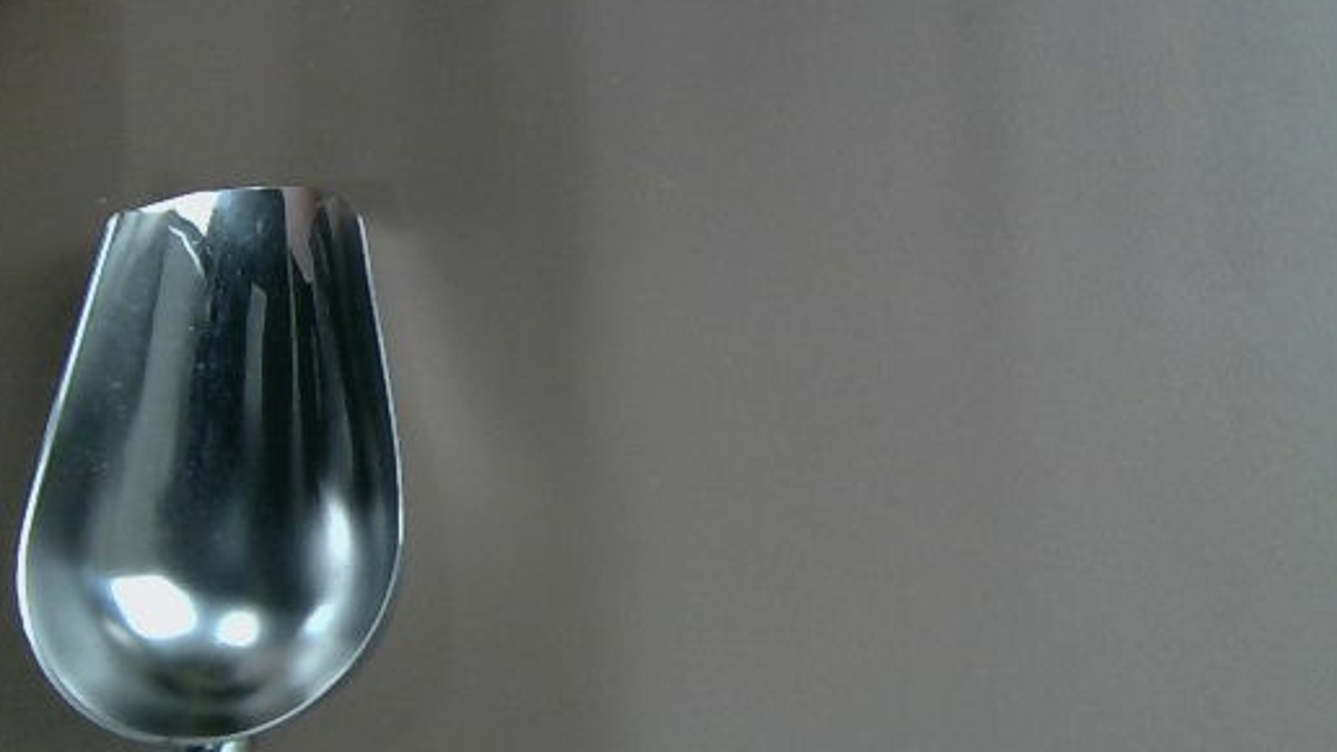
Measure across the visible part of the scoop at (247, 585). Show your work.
Real span: about 9.5 cm
Endpoints: (24, 528), (383, 620)
Span in pixels = sqrt((383 - 24)^2 + (620 - 528)^2) = 371 px
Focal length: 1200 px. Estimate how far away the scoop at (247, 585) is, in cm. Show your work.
Depth = focal length * real span / span in pixels = 1200 * 9.5 / 371 = 30.7 cm
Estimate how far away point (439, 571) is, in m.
0.34
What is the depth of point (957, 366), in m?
0.33
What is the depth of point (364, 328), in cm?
32.1
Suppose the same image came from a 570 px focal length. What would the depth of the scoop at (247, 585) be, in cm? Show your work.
Depth = focal length * real span / span in pixels = 570 * 9.5 / 371 = 14.6 cm
